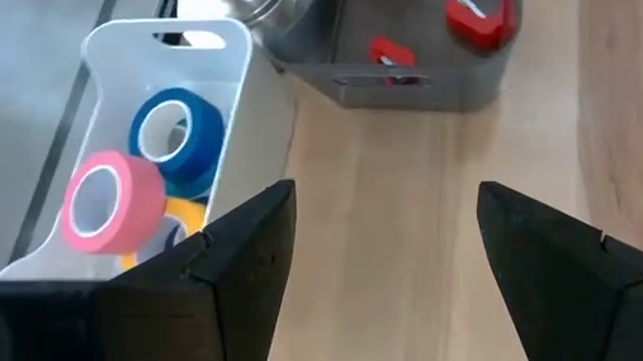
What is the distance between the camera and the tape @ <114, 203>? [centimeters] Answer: 24.7 centimeters.
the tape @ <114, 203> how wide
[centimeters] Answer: roughly 6.1 centimeters
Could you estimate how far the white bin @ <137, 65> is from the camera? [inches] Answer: The camera is 12.0 inches from the white bin @ <137, 65>.
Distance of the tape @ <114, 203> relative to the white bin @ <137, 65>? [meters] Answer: ~0.111 meters
